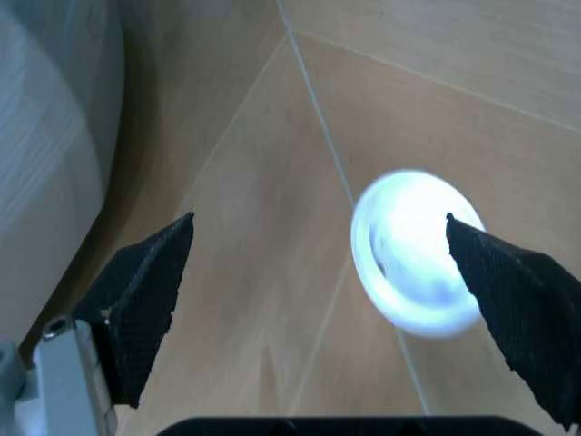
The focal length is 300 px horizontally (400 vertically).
Camera-to-disc near <417, 250> range (cm)? Tell me briefly. Answer: The depth is 21.7 centimetres.
In the actual world, the point at <423, 83> is how far from the disc near <417, 250> (cm)? Tell me briefly. Answer: The distance is about 13.1 centimetres.
Relative to the camera, is the point at <423, 83> farther off than the point at <173, 245>? Answer: yes
Can you tell how far the point at <237, 35> is from the camera (cm)? Tell me briefly. Answer: It's 32.3 centimetres away.
Tell me which of the point at <237, 291> and the point at <445, 86> is more distant from the lens. Tell me briefly. Answer: I'd go with the point at <445, 86>.
